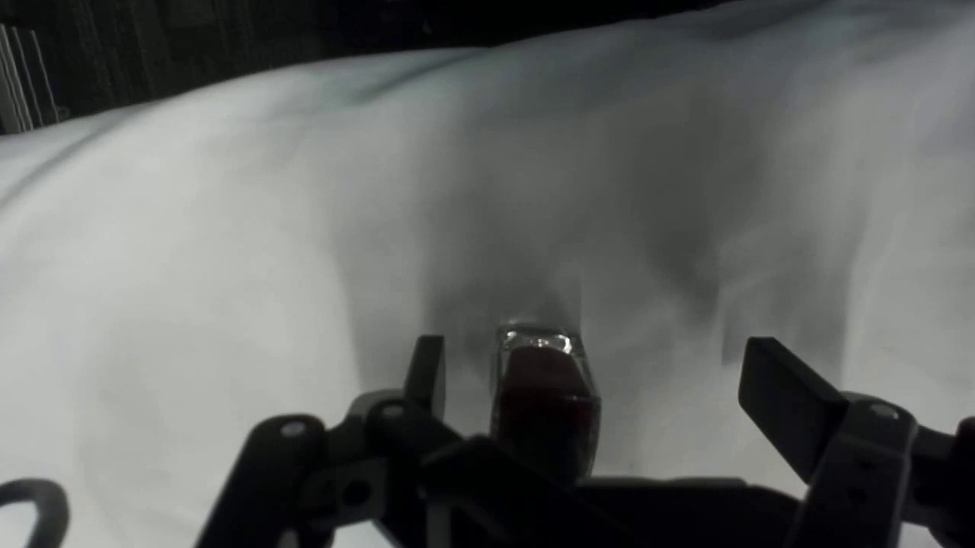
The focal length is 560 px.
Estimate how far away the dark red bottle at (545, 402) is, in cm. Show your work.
Physical span ≈ 2.7 cm
Edges: (494, 399), (600, 406)
Span in pixels = sqrt((600 - 494)^2 + (406 - 399)^2) = 106 px
Distance from the camera = focal length * physical span / span in pixels = 560 * 2.7 / 106 = 14.3 cm
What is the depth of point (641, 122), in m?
0.16
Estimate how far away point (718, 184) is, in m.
0.17
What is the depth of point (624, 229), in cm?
16.9
